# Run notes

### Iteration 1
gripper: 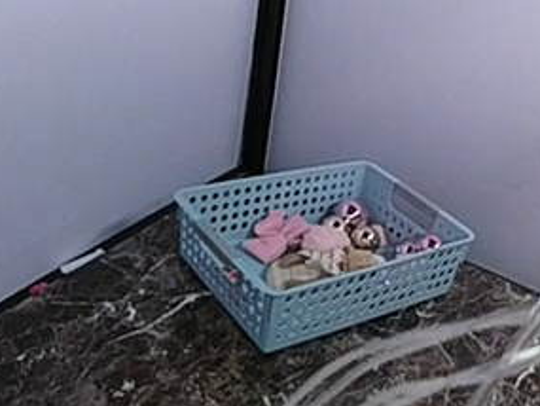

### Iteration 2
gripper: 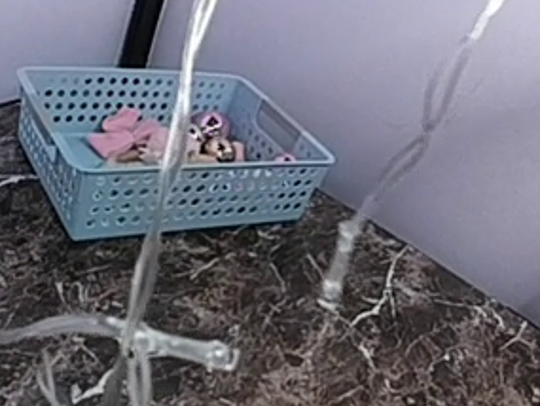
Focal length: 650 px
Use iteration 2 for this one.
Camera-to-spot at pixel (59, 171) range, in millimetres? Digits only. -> 564

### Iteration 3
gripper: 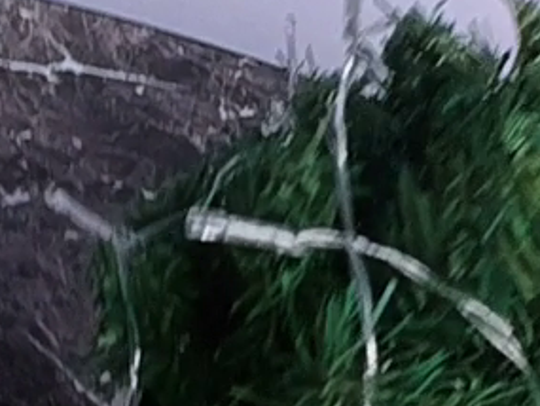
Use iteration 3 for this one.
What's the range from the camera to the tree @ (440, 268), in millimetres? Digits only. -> 136
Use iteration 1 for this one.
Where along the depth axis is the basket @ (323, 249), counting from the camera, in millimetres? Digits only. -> 752
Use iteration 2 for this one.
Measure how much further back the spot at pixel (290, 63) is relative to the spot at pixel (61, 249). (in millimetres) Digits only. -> 314
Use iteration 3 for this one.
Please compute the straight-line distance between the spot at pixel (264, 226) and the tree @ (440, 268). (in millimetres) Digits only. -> 39
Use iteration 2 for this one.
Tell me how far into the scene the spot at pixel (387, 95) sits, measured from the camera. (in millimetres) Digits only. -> 813
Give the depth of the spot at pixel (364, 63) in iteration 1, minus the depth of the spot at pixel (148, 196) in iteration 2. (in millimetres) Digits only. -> 338
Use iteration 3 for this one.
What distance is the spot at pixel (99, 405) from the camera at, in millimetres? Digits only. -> 317
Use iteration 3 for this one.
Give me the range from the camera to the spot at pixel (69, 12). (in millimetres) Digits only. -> 524
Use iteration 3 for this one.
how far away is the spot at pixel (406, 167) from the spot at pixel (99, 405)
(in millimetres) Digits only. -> 237
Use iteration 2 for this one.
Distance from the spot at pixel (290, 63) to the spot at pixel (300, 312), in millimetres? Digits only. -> 399
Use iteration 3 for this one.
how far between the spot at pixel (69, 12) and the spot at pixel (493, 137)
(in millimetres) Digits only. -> 472
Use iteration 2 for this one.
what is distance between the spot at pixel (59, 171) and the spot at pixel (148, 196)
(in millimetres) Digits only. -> 84
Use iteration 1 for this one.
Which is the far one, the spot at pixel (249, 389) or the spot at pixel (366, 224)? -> spot at pixel (366, 224)
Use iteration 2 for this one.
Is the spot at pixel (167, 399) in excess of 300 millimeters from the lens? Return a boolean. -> true
